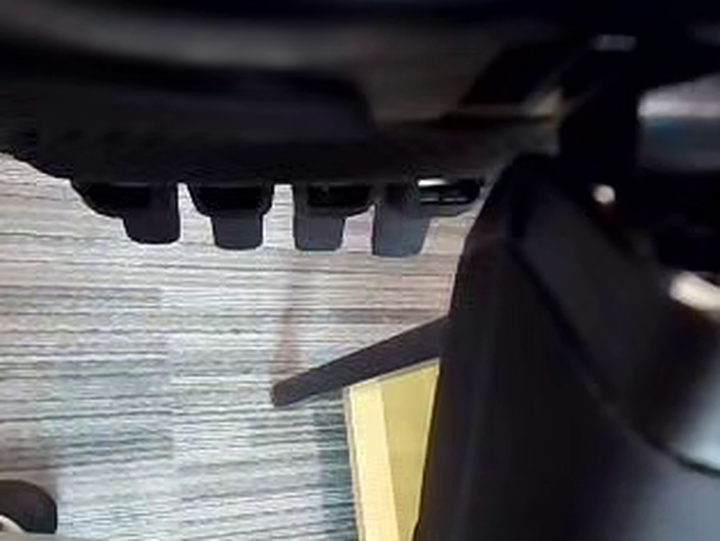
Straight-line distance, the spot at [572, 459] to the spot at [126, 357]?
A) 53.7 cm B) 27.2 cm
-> A
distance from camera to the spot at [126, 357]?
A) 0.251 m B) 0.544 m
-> B
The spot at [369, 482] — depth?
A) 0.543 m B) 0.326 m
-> A
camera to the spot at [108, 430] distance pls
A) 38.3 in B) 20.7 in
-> B
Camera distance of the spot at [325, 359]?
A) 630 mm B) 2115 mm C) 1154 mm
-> A
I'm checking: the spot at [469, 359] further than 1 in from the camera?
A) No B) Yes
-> B
